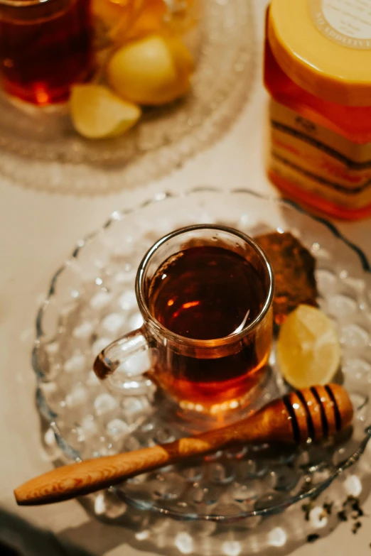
Give the depth of the honey dipper grooved head relative to the camera. (Unit: mm)
398 mm

For this image, determine the depth of the glass rim located at [193, 340]. (Unit: mm)
372 mm

Compared with the wooden honey dipper, is the spot at [161, 98] closer to the camera?
no

I need to know if the spot at [320, 189] is closer than 200 mm to the camera.
no

From where this photo was taken, how far away is the honey dipper handle located at [116, 469] (mm)?
389 mm

Compared to the glass tea cup located at [199, 322], how much farther from the lens is the spot at [56, 258] (mm)?
82 mm

Does the spot at [165, 429] fall at a range of less than 980 mm from the camera?
yes

